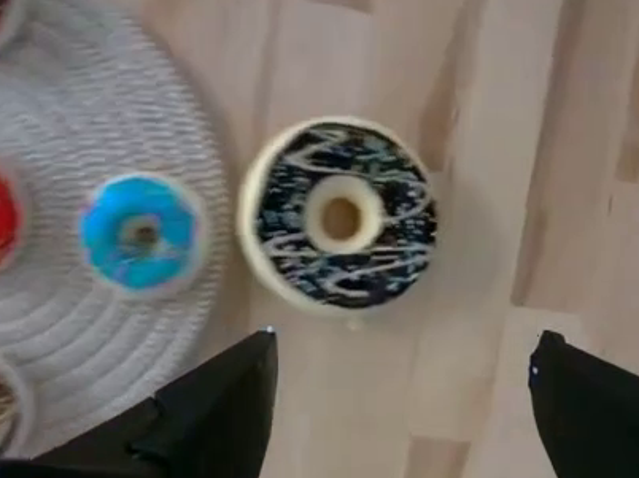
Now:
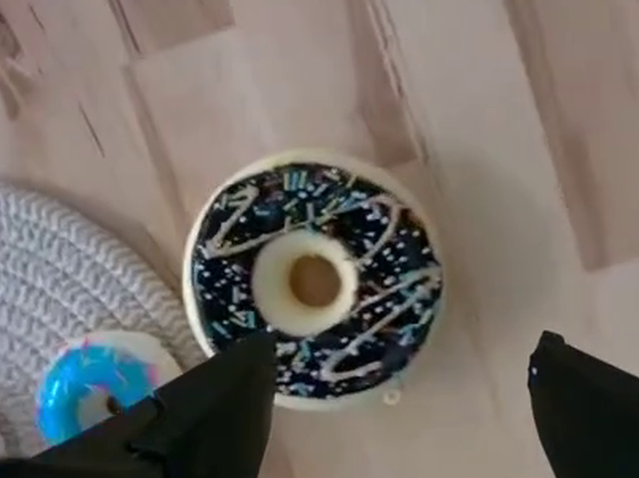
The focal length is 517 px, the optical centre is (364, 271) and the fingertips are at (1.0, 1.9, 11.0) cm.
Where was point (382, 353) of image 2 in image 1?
[372, 287]
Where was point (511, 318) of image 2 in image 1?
[451, 310]
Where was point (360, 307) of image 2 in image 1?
[373, 250]
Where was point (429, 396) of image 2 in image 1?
[375, 338]
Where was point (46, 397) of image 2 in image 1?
[96, 206]
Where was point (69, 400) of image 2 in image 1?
[117, 215]
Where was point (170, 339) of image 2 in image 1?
[212, 207]
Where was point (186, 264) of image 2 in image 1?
[264, 159]
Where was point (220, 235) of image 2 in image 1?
[304, 152]
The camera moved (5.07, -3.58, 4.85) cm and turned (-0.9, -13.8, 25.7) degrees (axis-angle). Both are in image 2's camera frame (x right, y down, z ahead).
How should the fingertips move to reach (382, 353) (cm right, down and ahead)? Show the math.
Match in image 1: (372, 287)
Lens distortion: small
With the camera's turn undone = (372, 287) rotated by (0.9, 13.8, -25.7) degrees = (500, 246)
Shift in x = 500 - 382 = 118 px
Pixels from centre = 500 - 364 = 136 px
Depth = (focal length * move right - pixels from centre * move ahead) / shift = (517 * 5.07 - 136 * 4.85) / 118 = (2621.19 - 659.6) / 118 = 1961.59 / 118 = 16.6 cm
Right of the camera = (x - centre x) * depth / focal length = (382 - 364) * 16.6 / 517 = 0.6 cm
Down from the camera = (y - centre y) * depth / focal length = (353 - 271) * 16.6 / 517 = 2.6 cm
Offset = (right, down, depth) - fingertips = (0.6, 2.6, 16.6) - (1.0, 1.9, 11.0) = (-0.4, 0.7, 5.6) cm
Would the fingertips close on that exact spot? no
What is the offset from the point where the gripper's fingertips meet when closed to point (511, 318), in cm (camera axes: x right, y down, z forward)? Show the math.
Match in image 1: (451, 310)
Lens distortion: small
With the camera's turn undone = (451, 310) rotated by (0.9, 13.8, -25.7) degrees = (590, 231)
Shift in y = 231 - 318 = -87 px
Pixels from centre = 231 - 271 = -40 px
Depth = (focal length * move down - pixels from centre * move ahead) / shift = (517 * (-3.58) - (-40) * 4.85) / (-87) = (-1850.86 - (-194)) / (-87) = -1656.86 / (-87) = 19.0 cm
Right of the camera = (x - centre x) * depth / focal length = (511 - 364) * 19.0 / 517 = 5.4 cm
Down from the camera = (y - centre y) * depth / focal length = (318 - 271) * 19.0 / 517 = 1.7 cm
Offset = (right, down, depth) - fingertips = (5.4, 1.7, 19.0) - (1.0, 1.9, 11.0) = (4.4, -0.2, 8.0) cm
Would the fingertips close on that exact spot? no
